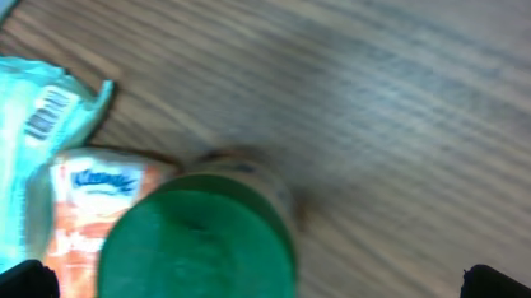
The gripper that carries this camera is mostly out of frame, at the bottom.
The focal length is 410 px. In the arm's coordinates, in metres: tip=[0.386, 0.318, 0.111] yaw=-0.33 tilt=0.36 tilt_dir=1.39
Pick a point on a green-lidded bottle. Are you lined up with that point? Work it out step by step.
Green-lidded bottle: pixel (198, 268)
Going straight down, the gripper lands at: (272, 240)
Error right in the image ≈ -0.023 m
Error up in the image ≈ -0.010 m
Image right, in the arm's axes = (cos(yaw), sin(yaw)) = (cos(-0.33), sin(-0.33)) = (0.946, -0.324)
Image up, in the arm's axes = (-sin(yaw), cos(yaw)) = (0.324, 0.946)
Move = error right · image right + error up · image up = -0.023 · (0.946, -0.324) + (-0.010) · (0.324, 0.946) = (-0.025, -0.002) m
Goal = tip + move = (0.386, 0.318) + (-0.025, -0.002) = (0.361, 0.316) m
Distance to move = √((-0.025)² + (-0.002)²) = 0.025 m
Lined up (within 0.02 m)? 0.025 ≥ 0.02, so no
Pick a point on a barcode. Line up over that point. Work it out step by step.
Barcode: pixel (56, 101)
Going straight down, the gripper lands at: (272, 240)
Error right in the image ≈ -0.103 m
Error up in the image ≈ 0.043 m
Image right, in the arm's axes = (cos(yaw), sin(yaw)) = (cos(-0.33), sin(-0.33)) = (0.946, -0.324)
Image up, in the arm's axes = (-sin(yaw), cos(yaw)) = (0.324, 0.946)
Move = error right · image right + error up · image up = -0.103 · (0.946, -0.324) + 0.043 · (0.324, 0.946) = (-0.084, 0.074) m
Goal = tip + move = (0.386, 0.318) + (-0.084, 0.074) = (0.302, 0.392) m
Distance to move = √((-0.084)² + 0.074²) = 0.112 m
Already lined up (within 0.02 m)? 0.112 ≥ 0.02, so no
